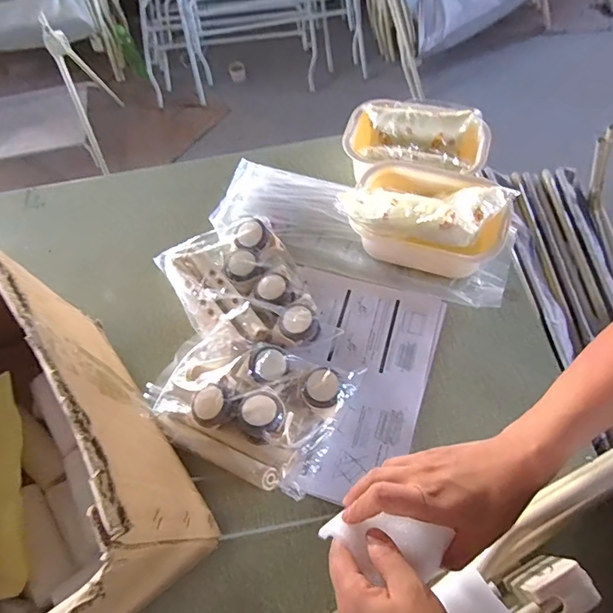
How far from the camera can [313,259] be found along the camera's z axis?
0.68 meters

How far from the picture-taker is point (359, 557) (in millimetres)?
329

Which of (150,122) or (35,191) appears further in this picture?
(150,122)

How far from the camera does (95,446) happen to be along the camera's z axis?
0.946 ft

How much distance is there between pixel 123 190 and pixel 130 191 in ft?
0.03

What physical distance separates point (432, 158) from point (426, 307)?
21.4 centimetres

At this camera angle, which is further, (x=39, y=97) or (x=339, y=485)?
(x=39, y=97)

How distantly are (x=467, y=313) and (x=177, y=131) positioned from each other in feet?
5.73

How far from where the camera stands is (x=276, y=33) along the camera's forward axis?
2081 mm

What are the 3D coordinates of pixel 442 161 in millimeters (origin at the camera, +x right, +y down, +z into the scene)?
(194, -205, 652)

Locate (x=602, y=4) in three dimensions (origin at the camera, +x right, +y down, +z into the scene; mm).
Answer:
(1415, -1438, 2198)

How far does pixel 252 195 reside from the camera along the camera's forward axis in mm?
735

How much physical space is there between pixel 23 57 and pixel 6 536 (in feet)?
7.81

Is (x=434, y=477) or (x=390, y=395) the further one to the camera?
(x=390, y=395)

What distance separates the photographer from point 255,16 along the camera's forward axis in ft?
6.84

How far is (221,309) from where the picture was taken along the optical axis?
0.61m

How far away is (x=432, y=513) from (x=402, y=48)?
200.8cm

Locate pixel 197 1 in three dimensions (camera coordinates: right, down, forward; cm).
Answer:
(-45.6, -127.8, 201.6)

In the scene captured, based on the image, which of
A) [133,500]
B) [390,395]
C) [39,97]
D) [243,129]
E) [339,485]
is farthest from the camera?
[243,129]

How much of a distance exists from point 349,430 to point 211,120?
179.7 cm

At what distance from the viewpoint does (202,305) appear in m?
0.60

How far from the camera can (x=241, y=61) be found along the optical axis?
2086mm

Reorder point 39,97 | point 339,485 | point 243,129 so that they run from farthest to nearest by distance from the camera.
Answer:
point 243,129
point 39,97
point 339,485
